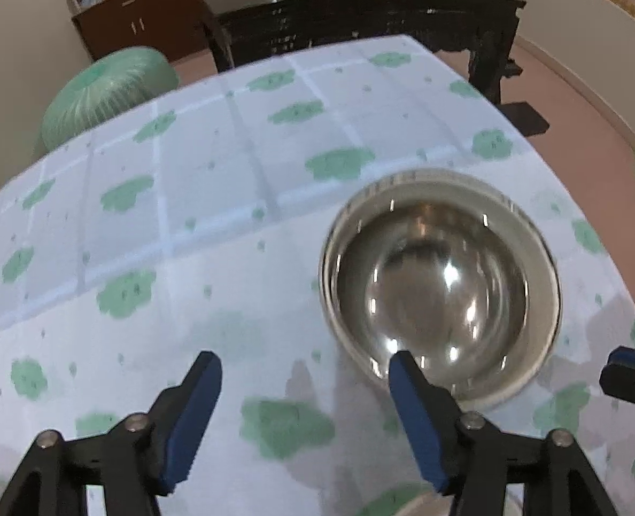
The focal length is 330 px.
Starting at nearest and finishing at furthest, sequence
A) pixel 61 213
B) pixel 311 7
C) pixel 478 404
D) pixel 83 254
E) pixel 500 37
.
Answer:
1. pixel 478 404
2. pixel 83 254
3. pixel 61 213
4. pixel 311 7
5. pixel 500 37

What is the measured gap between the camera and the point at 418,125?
0.330 metres

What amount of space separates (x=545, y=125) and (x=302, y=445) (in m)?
1.138

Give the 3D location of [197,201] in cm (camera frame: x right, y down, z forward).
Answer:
(-11.5, -5.6, 29.7)

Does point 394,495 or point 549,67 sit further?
point 549,67

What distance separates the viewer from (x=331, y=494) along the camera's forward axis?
0.179 m

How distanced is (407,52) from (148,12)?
88.97 inches

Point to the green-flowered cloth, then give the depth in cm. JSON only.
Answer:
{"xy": [205, 241], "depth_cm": 27.6}

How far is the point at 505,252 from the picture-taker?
7.63 inches

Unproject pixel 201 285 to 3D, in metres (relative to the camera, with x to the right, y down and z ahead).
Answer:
(-0.095, 0.022, 0.256)

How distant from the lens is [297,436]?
7.85 inches

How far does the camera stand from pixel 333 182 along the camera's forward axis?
0.976ft

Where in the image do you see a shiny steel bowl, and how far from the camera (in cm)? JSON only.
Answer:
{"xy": [440, 282], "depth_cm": 21.0}

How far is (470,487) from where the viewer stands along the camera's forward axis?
0.051 metres

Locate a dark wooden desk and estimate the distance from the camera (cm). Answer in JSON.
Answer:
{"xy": [366, 16], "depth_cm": 62.8}

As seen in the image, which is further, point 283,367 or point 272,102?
point 272,102

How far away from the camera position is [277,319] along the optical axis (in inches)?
9.48

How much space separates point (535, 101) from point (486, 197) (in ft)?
6.957

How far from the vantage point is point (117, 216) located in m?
0.297

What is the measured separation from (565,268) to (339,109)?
0.962ft

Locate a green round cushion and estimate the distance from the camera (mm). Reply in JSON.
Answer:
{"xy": [108, 90], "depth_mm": 767}
